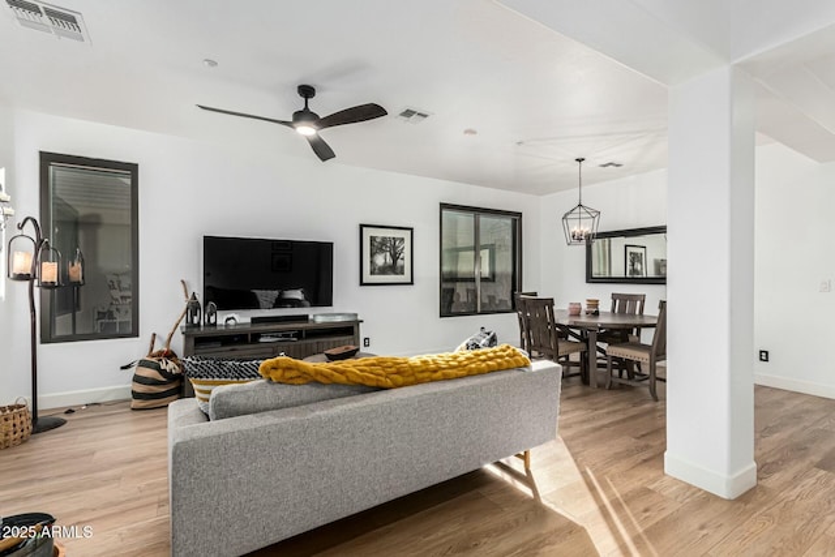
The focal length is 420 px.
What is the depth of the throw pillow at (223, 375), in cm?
189.4
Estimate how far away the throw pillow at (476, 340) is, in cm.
263.3
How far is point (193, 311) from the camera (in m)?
4.195
